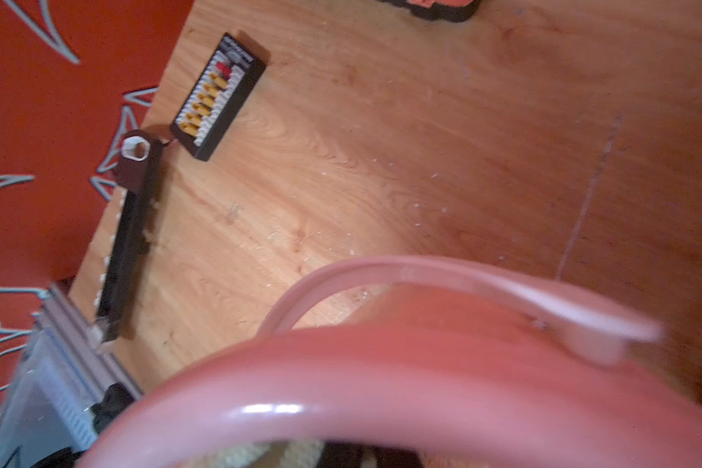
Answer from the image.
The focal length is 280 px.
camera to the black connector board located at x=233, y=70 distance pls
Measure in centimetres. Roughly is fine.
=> approximately 35 cm
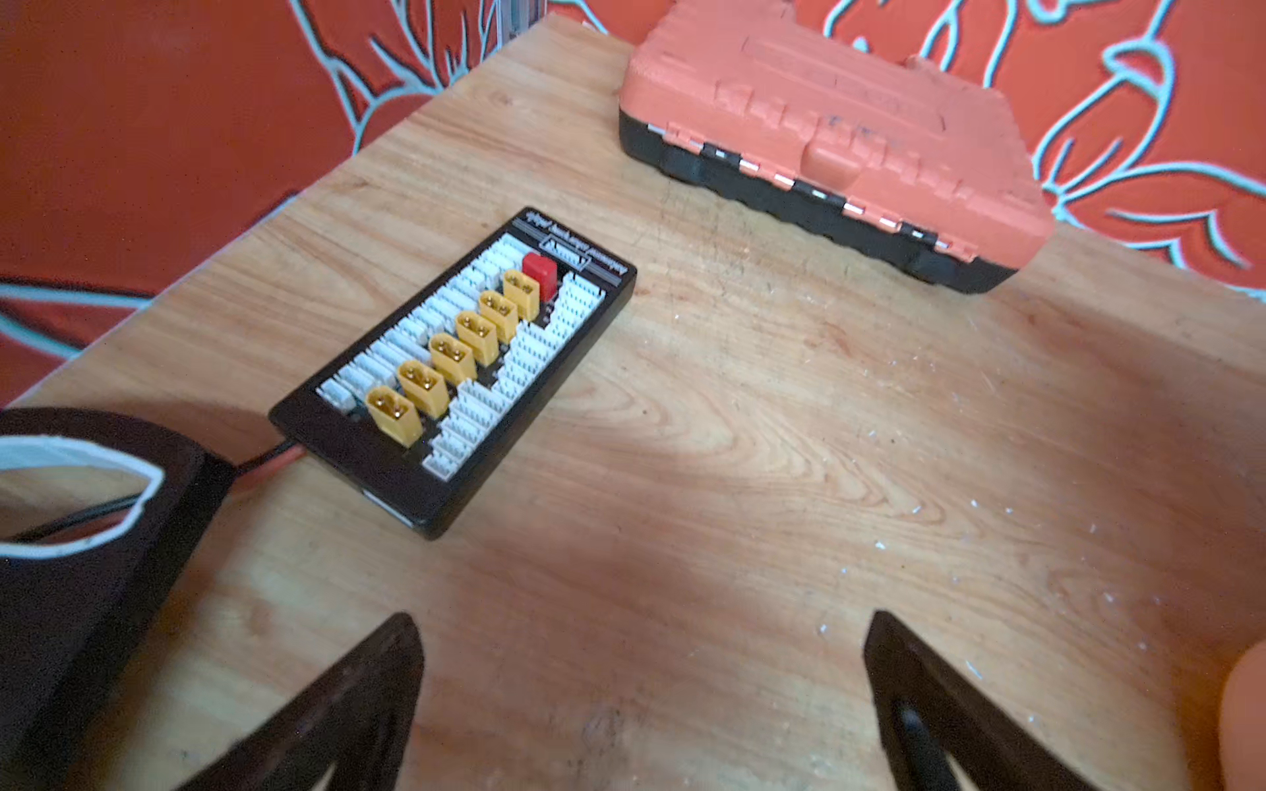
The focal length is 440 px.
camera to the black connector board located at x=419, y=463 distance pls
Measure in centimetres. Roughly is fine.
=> approximately 15 cm
